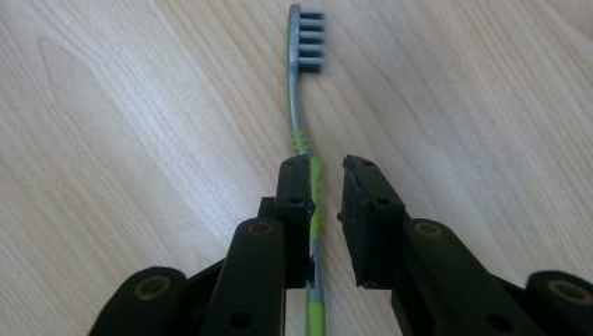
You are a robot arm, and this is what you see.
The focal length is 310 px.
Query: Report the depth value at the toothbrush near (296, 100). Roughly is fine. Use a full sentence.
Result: The toothbrush near (296, 100) appears at a camera distance of 0.14 metres.
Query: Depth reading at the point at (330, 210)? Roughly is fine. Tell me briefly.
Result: The scene depth at the point at (330, 210) is 0.15 metres.
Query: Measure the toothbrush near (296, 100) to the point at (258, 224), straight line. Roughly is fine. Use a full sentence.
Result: A straight line from the toothbrush near (296, 100) to the point at (258, 224) would be 0.08 metres long.
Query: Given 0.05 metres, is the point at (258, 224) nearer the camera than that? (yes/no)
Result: no
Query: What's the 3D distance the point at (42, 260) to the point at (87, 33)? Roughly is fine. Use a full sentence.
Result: The distance separating the point at (42, 260) and the point at (87, 33) is roughly 0.11 metres.
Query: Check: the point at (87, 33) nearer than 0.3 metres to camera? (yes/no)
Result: yes
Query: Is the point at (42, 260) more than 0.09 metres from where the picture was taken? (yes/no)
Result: yes
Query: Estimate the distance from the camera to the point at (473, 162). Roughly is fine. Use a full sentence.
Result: The estimated depth of the point at (473, 162) from the camera is 0.15 metres.
